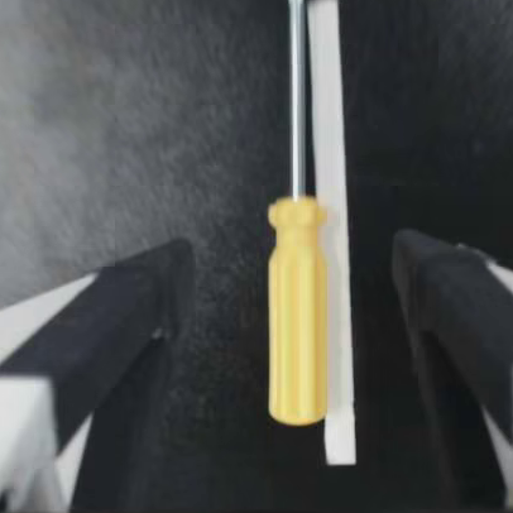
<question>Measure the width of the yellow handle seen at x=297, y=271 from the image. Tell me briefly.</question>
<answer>That'd be about 1.7 cm.</answer>
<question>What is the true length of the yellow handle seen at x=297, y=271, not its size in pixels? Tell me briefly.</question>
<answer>Around 6.8 cm, longest side.</answer>
